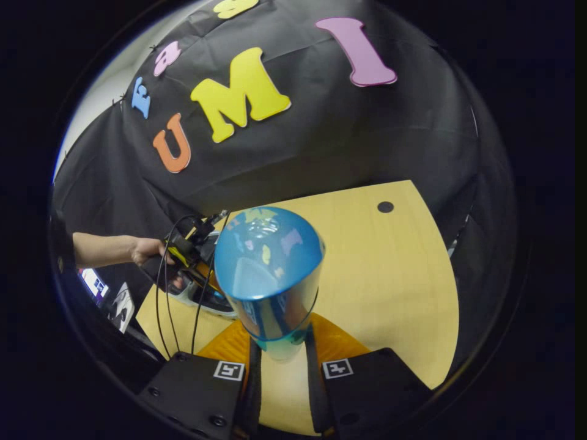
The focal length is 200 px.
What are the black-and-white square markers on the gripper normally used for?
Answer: They are normally used so a camera can detect and track the position of the part they're on.
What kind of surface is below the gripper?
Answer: A light yellow wood-look tabletop.
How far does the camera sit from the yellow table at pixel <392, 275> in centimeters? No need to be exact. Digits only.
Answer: 42
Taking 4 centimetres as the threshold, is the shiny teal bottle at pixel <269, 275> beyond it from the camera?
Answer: yes
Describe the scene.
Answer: A fisheye view shows a gripper with orange parts holding a shiny blue object above a light wood-look table. Colorful letters are fixed to a black cloth backdrop behind it. On the left, a person's hand holds another device with black cables.
